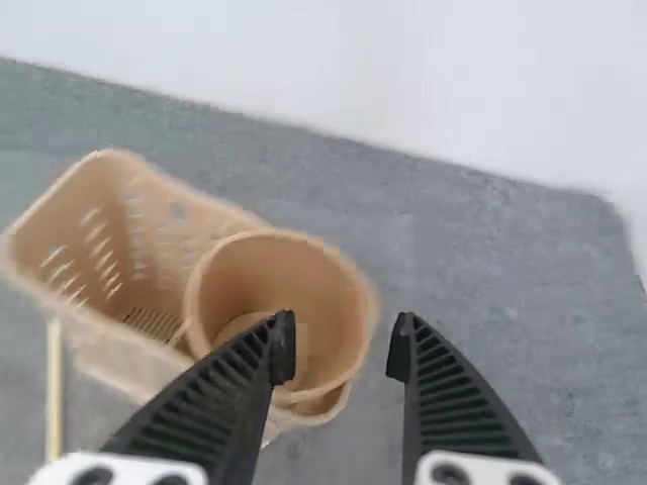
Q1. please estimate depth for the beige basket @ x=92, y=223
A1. approximately 234 millimeters

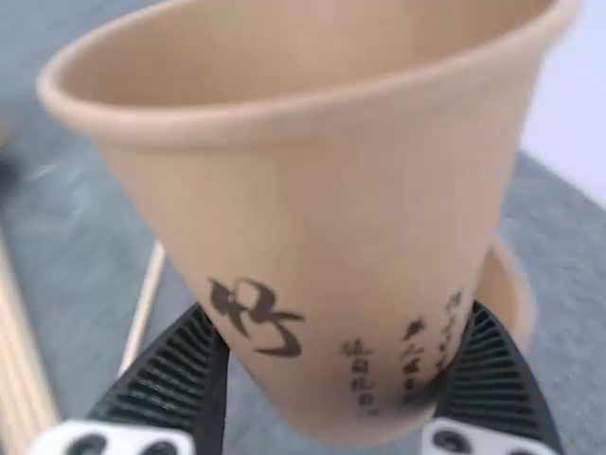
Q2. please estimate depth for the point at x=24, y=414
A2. approximately 239 millimeters

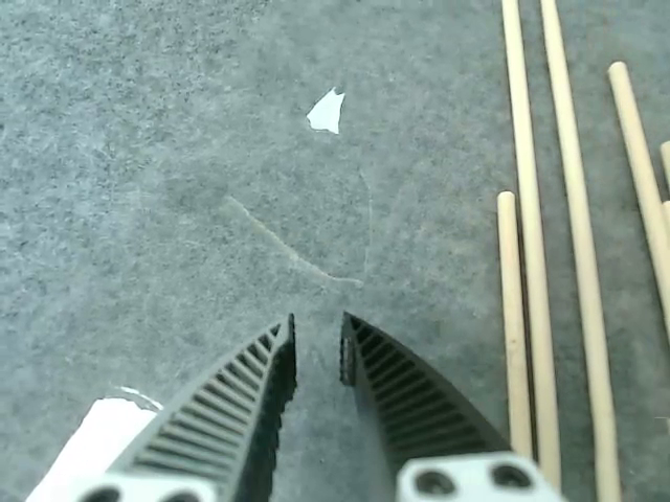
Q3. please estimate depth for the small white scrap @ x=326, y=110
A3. approximately 179 millimeters

